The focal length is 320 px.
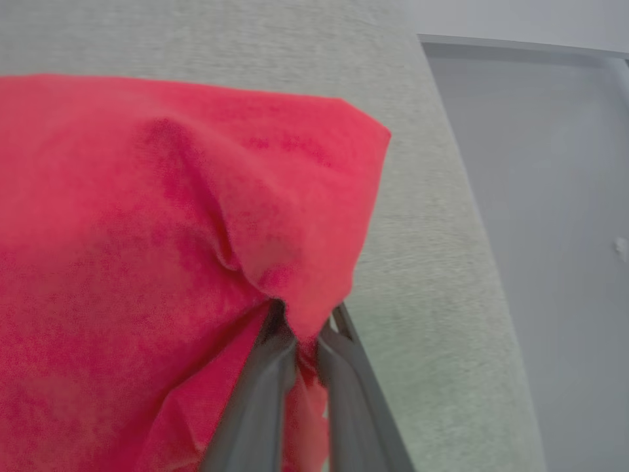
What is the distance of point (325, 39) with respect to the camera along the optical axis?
222 millimetres

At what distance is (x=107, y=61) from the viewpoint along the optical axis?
0.168 metres

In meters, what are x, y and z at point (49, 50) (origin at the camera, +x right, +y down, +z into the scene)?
(-0.143, -0.101, 0.162)

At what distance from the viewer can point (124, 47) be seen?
175 mm

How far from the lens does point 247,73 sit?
0.623ft

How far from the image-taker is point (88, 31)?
17.3 centimetres

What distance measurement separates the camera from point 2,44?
0.514 ft

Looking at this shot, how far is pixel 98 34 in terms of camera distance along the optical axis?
0.571ft

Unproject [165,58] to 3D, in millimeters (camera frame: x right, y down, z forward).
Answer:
(-86, -102, 179)

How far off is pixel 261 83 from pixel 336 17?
99mm

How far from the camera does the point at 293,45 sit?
211mm

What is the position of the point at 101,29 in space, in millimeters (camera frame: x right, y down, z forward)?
(-123, -120, 176)

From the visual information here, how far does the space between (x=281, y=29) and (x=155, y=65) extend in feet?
0.292

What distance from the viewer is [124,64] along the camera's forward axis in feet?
0.557
